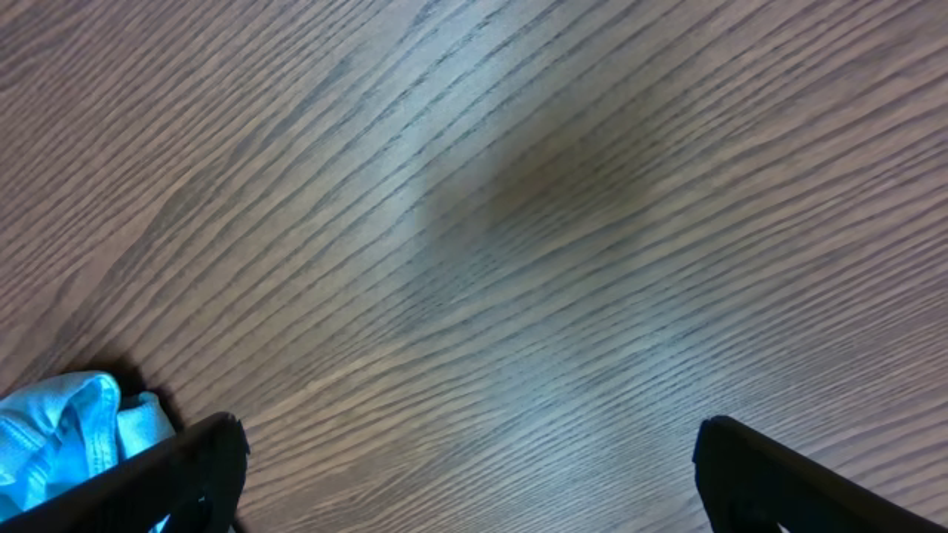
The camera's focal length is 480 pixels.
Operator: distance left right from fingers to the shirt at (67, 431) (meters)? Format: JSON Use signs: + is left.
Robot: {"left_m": 0.216}
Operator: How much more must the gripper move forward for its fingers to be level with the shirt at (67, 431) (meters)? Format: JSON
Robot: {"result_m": 0.121}
